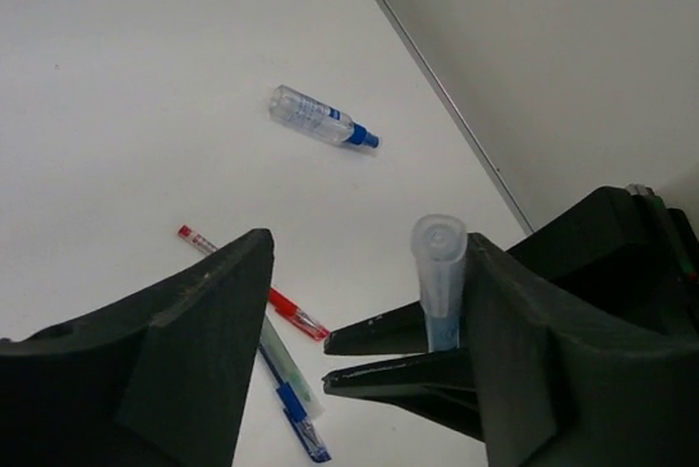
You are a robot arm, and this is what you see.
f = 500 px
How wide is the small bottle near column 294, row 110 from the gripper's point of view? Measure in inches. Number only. 1.3
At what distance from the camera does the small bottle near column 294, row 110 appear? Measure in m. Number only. 0.499
